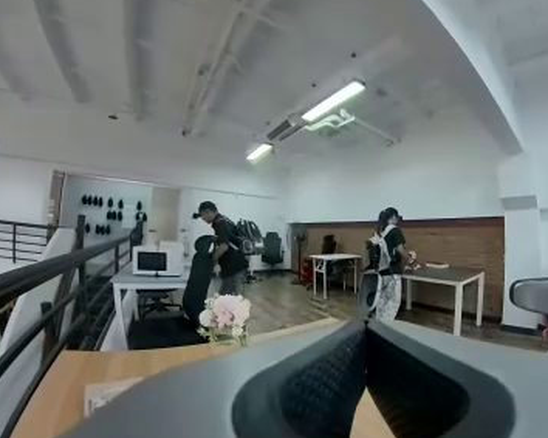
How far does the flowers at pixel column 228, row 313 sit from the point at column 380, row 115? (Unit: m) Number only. 3.8
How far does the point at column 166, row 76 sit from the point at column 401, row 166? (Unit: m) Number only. 4.1
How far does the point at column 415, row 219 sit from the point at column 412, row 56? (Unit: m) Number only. 2.3
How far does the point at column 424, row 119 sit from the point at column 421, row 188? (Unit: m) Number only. 1.1
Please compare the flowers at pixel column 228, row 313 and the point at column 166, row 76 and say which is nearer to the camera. flowers at pixel column 228, row 313
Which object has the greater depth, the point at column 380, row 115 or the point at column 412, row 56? point at column 380, row 115
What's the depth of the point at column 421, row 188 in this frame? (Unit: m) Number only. 3.0
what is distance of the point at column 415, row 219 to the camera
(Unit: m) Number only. 3.0
